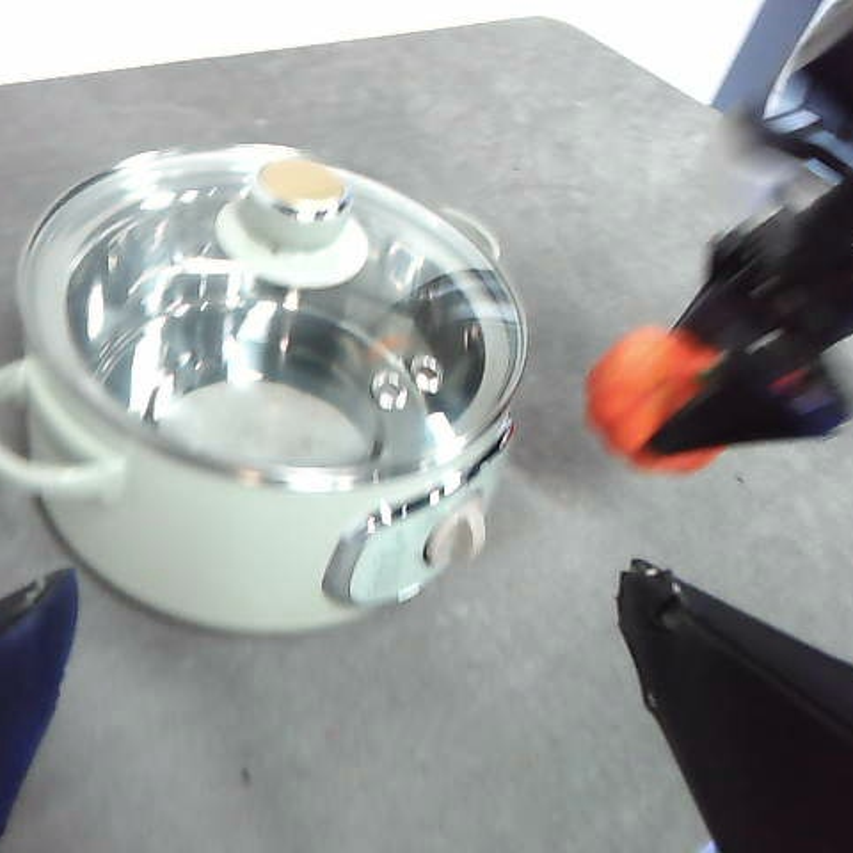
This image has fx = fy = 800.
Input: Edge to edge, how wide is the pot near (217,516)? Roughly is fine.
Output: 22 cm.
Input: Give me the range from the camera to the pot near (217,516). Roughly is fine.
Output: 32 cm.
